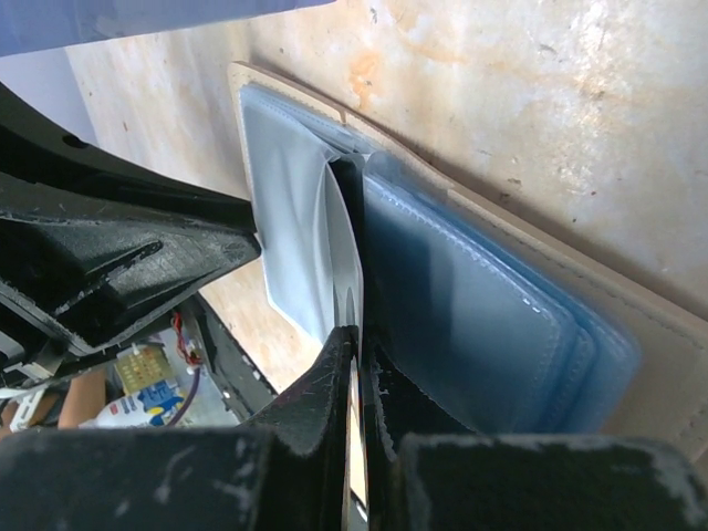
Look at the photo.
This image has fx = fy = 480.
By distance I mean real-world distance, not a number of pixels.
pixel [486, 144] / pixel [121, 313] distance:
16.5 cm
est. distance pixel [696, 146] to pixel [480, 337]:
5.3 cm
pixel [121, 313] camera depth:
19.7 cm
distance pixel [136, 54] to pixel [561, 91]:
28.9 cm
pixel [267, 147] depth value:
15.7 cm
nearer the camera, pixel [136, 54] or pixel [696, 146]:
Pixel [696, 146]
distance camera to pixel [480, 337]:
10.0 cm
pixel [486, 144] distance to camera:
9.1 cm
